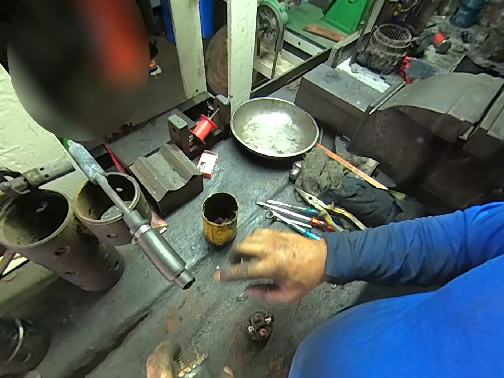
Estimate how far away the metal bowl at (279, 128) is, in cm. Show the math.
Edges: (230, 128), (318, 128)
Actual size: about 25.6 cm
Size in the image = 318 - 230 = 88 px
Focal length: about 260 px
Depth = focal length * actual size / size in the image = 260 * 25.6 / 88 = 75.6 cm
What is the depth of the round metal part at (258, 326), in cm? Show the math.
Edges: (260, 310), (260, 341)
Actual size: about 5.9 cm
Size in the image = 341 - 310 = 31 px
Depth = focal length * actual size / size in the image = 260 * 5.9 / 31 = 49.5 cm
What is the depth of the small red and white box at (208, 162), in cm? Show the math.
Edges: (212, 151), (203, 176)
Actual size: about 7.0 cm
Size in the image = sqrt((212 - 203)^2 + (176 - 151)^2) = 27 px
Depth = focal length * actual size / size in the image = 260 * 7.0 / 27 = 67.4 cm
